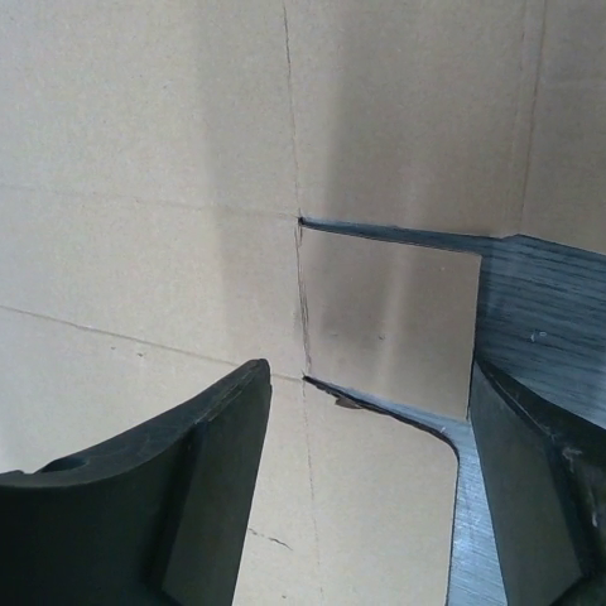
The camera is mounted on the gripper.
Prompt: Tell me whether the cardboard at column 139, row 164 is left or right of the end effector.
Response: The answer is left.

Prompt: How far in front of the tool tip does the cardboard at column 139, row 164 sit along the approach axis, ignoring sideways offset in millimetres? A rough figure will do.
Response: Approximately 64 millimetres.

